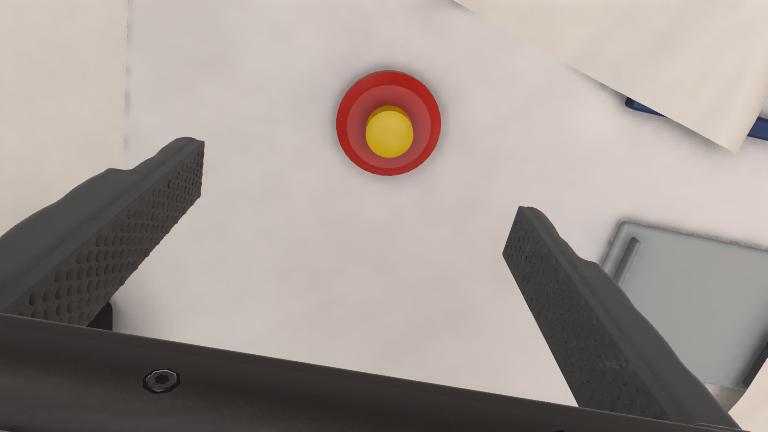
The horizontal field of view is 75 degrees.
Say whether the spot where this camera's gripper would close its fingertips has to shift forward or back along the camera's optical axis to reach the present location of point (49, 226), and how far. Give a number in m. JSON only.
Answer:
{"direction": "back", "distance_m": 0.092}

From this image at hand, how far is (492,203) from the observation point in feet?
1.134

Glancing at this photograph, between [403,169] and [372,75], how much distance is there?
0.203ft

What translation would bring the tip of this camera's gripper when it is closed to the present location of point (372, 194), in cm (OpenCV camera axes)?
(0.2, -0.8, 13.4)

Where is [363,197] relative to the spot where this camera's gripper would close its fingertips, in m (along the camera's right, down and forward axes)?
(-0.005, -0.006, 0.134)

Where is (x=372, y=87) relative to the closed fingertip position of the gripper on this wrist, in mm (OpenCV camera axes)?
(2, -71, 93)

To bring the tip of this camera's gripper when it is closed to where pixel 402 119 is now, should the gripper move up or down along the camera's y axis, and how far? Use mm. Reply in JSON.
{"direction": "up", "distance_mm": 49}

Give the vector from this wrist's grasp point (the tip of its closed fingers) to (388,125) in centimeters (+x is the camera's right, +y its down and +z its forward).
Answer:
(1.2, -4.6, 8.3)

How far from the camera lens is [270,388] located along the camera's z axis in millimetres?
71

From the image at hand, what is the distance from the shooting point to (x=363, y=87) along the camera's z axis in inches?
11.92

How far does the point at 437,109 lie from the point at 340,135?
63 millimetres

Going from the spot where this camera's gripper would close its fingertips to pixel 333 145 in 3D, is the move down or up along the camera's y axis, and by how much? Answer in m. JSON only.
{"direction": "up", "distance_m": 0.040}

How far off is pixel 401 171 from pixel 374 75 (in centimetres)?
6.3

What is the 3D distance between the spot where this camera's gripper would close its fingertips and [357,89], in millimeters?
119

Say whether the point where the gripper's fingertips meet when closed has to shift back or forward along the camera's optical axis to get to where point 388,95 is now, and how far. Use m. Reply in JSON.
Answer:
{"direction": "forward", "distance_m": 0.095}

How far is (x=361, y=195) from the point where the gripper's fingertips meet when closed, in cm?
13.4

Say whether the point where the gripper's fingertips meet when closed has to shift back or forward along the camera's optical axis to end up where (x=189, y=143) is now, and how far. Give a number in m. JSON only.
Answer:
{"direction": "back", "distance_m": 0.020}

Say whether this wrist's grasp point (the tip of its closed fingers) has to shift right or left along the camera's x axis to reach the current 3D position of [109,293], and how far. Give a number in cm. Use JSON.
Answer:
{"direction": "left", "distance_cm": 6.3}

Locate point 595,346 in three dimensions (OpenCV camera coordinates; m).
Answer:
(0.057, 0.035, 0.135)

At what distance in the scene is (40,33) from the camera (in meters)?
0.297
